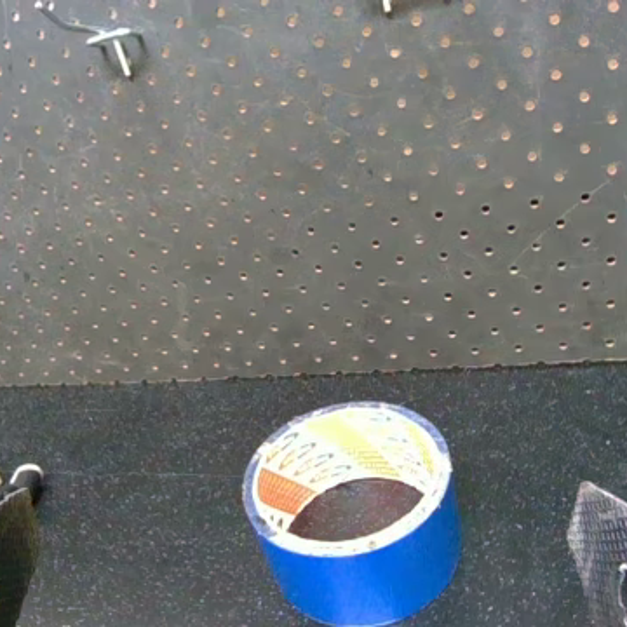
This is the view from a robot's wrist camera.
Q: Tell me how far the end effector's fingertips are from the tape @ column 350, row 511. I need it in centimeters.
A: 20.4
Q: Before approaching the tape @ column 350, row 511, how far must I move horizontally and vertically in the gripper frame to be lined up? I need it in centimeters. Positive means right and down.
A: [2.0, 15.0]
